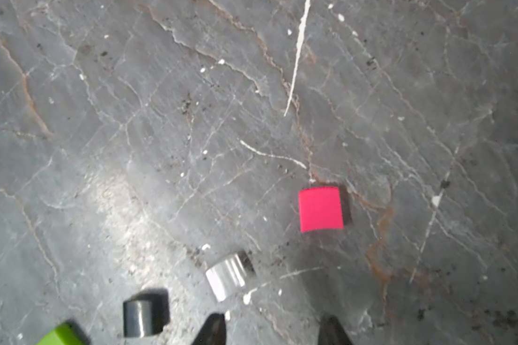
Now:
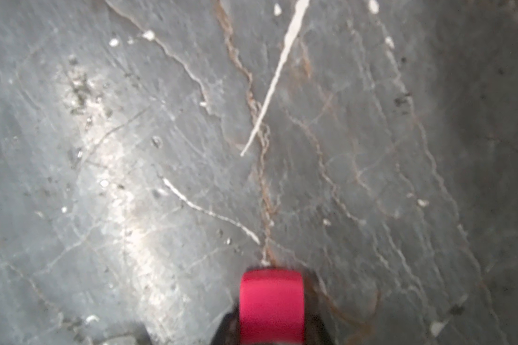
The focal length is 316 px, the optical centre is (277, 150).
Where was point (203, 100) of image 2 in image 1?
[257, 89]
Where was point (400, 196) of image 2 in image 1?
[386, 117]
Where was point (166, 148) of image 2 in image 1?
[239, 121]
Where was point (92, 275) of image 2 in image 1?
[203, 215]
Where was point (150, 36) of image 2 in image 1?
[222, 62]
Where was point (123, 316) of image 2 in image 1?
[226, 240]
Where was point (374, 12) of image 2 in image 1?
[342, 20]
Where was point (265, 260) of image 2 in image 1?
[312, 179]
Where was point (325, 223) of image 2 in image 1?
[344, 145]
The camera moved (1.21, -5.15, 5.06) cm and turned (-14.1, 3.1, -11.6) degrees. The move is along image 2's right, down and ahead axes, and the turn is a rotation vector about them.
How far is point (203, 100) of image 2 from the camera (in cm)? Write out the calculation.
In image 1: (257, 89)
Lens distortion: small
Without the rotation = (257, 89) rotated by (14.1, -3.1, 11.6) degrees = (260, -2)
Shift in y = -2 − 100 = -102 px
Pixels from centre = -2 − 150 = -152 px
Depth = (focal length × move down − pixels from centre × move ahead) / shift = (316 × (-5.15) − (-152) × 5.06) / (-102) = (-1627.4 − (-769.12)) / (-102) = -858.28 / (-102) = 8.4 cm
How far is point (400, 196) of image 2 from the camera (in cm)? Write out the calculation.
In image 1: (386, 117)
Lens distortion: small
Without the rotation = (386, 117) rotated by (14.1, -3.1, 11.6) degrees = (385, 59)
Shift in y = 59 − 196 = -137 px
Pixels from centre = 59 − 150 = -91 px
Depth = (focal length × move down − pixels from centre × move ahead) / shift = (316 × (-5.15) − (-91) × 5.06) / (-137) = (-1627.4 − (-460.46)) / (-137) = -1166.94 / (-137) = 8.5 cm
